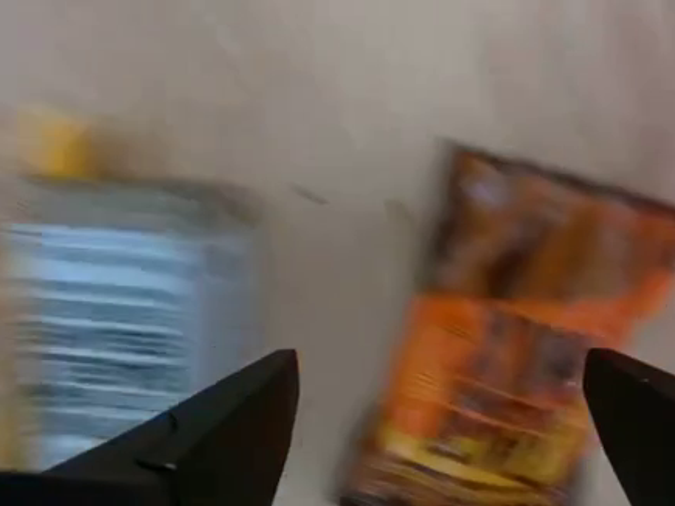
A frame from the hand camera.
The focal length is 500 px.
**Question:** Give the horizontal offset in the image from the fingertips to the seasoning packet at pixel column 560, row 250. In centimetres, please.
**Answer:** Around 3.8 centimetres right.

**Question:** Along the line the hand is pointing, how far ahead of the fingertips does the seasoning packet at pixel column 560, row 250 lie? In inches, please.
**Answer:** Close to 1.7 inches.

